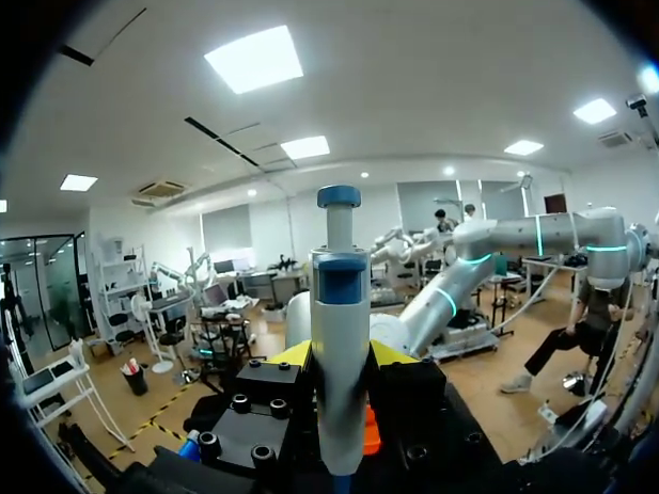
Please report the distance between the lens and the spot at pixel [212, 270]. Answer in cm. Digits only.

312

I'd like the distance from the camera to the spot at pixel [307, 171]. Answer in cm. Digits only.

374

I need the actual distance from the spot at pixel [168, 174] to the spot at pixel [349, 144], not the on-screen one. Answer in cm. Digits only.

278

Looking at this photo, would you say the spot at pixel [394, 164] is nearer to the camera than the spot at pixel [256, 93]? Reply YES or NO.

NO.

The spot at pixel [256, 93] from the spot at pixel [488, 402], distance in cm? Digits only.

311

